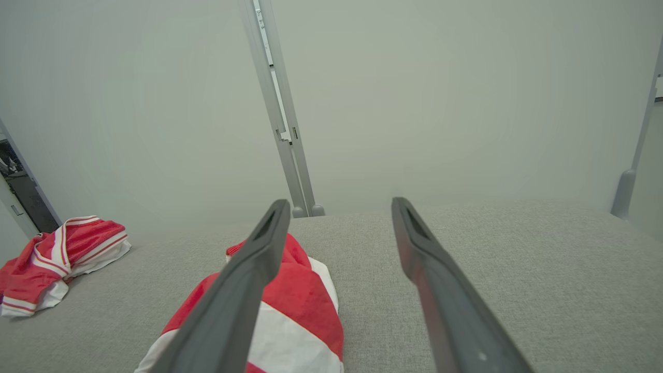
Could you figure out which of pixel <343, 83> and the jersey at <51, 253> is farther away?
Pixel <343, 83>.
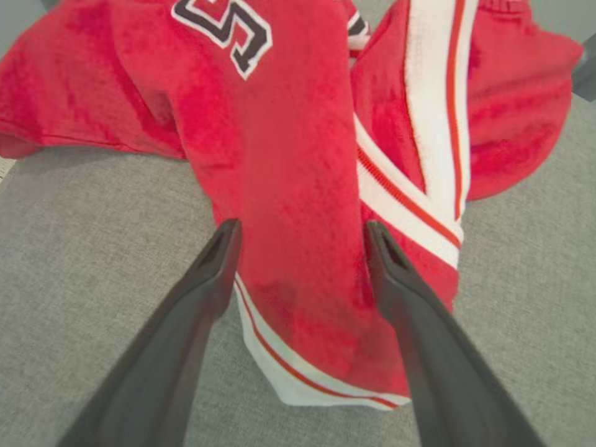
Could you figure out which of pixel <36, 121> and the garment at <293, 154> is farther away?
Pixel <36, 121>.
